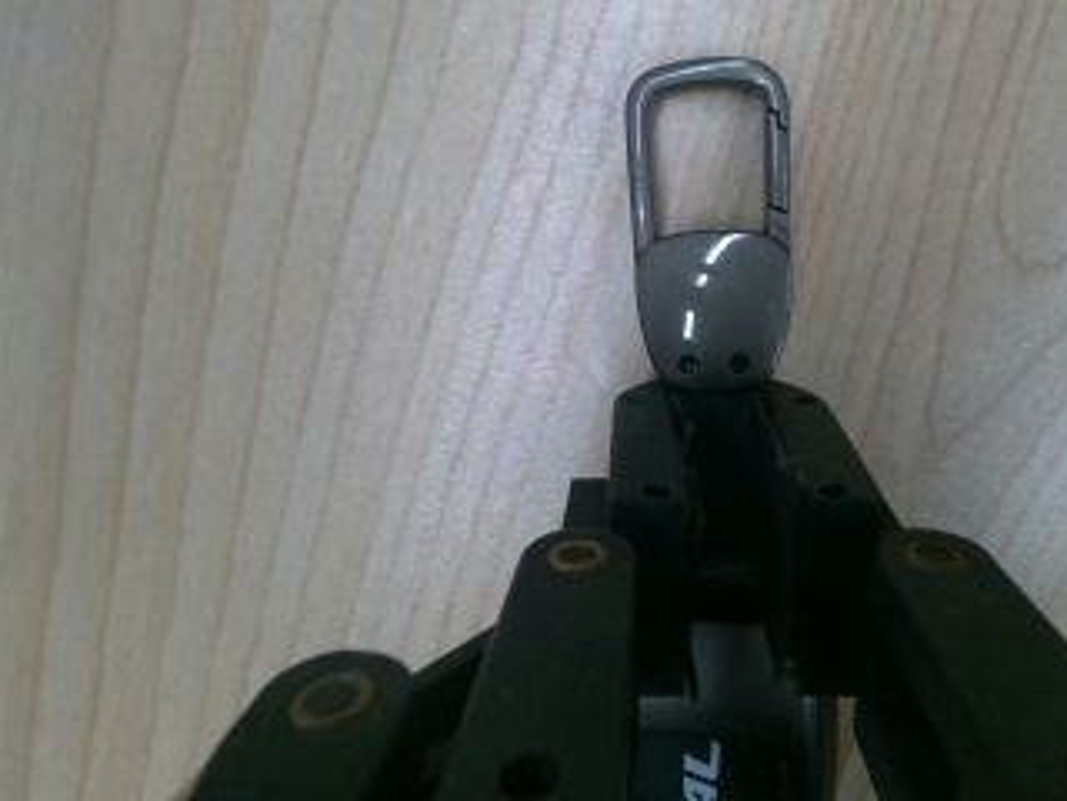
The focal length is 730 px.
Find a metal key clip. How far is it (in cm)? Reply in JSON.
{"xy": [711, 275], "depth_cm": 8.3}
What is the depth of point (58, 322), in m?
0.11
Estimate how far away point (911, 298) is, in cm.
10.2
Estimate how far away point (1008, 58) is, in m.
0.09
